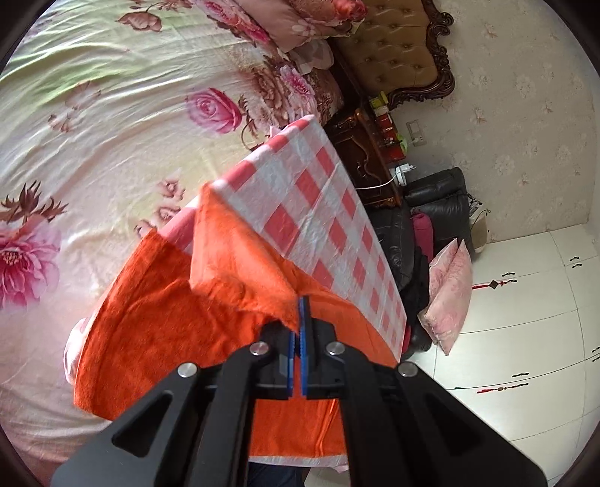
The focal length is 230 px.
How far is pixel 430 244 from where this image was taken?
1168 millimetres

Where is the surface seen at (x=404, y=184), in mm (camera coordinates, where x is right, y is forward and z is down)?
(605, 1187, -350)

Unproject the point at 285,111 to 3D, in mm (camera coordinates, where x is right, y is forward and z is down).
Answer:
(-40, 598, -397)

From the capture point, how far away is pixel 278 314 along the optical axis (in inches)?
3.85

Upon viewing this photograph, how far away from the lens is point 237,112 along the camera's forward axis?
445mm

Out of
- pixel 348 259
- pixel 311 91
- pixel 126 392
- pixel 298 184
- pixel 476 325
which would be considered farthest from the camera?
pixel 476 325

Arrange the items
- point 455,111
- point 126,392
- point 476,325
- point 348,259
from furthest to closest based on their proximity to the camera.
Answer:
point 476,325, point 455,111, point 348,259, point 126,392

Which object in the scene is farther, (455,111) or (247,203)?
(455,111)

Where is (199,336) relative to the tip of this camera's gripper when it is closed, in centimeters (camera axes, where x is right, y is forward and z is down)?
(-9.5, 6.4, 5.2)

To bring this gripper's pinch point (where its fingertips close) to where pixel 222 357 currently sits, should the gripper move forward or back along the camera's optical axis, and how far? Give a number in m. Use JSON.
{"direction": "forward", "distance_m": 0.075}

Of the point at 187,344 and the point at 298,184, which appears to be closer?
the point at 187,344

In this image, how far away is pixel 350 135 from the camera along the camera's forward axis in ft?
3.15

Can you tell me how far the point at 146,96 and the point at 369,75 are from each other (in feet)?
3.89

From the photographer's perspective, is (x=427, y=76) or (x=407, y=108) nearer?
(x=427, y=76)

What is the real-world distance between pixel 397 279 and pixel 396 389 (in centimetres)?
94.3

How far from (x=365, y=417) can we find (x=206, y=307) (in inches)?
7.56

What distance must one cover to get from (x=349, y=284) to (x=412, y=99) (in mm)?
1252

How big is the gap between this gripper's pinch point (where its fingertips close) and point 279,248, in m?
0.18

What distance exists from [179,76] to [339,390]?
52.6 cm

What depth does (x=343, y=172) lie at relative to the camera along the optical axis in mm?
521

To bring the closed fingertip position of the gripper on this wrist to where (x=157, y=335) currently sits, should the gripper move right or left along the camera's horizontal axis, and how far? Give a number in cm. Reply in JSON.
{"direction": "left", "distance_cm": 12.4}

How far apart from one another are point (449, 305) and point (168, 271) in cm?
130.2

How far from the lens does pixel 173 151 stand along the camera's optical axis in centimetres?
31.9

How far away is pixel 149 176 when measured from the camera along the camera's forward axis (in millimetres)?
284

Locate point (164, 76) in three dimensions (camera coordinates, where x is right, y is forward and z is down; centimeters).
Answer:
(-25.5, 29.2, -32.3)

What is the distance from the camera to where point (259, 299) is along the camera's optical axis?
0.10 meters

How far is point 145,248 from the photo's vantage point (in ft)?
0.56
